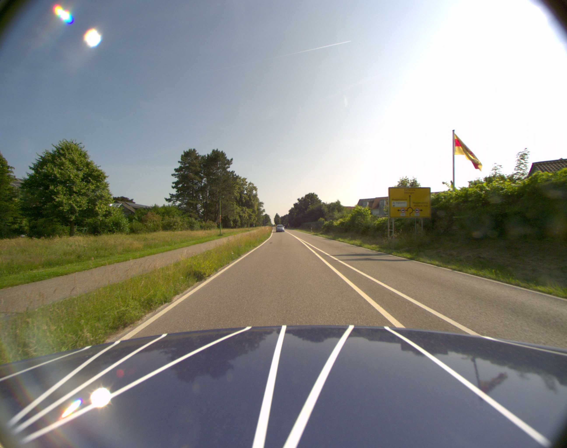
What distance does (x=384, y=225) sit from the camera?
16.7m

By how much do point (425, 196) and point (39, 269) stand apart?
16908mm

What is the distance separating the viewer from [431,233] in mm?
12438

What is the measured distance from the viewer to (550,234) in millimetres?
6852

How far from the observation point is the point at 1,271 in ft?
19.0

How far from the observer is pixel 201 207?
49.0 metres

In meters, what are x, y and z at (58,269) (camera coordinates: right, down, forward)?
(-7.85, 1.49, 6.91)

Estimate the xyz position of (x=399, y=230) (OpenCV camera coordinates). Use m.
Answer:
(8.22, 0.33, 14.21)

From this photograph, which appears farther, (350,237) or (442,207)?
(350,237)

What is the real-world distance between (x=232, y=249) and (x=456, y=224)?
39.9ft

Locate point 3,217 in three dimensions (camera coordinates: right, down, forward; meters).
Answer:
(-24.68, -0.77, 17.46)

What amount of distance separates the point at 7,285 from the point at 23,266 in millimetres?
1353

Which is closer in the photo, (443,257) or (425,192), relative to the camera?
(443,257)

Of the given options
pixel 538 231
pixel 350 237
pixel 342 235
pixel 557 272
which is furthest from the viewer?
pixel 342 235

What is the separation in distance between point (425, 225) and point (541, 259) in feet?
20.4

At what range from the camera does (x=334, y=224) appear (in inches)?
1132

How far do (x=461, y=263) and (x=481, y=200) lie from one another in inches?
155

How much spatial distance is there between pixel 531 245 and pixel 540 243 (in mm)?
246

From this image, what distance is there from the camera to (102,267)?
7.36 metres

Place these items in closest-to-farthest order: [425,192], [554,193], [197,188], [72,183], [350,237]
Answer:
[554,193]
[425,192]
[72,183]
[350,237]
[197,188]

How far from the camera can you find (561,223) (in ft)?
21.2

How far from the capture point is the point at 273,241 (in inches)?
752

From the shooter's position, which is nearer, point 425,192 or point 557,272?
point 557,272
